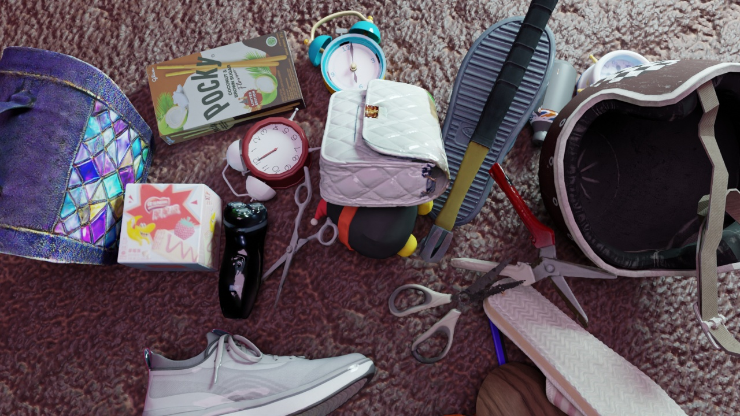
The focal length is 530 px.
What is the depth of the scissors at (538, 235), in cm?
58.4
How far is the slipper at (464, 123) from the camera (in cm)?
65.8
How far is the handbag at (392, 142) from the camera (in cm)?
60.1
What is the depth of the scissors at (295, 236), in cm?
63.0
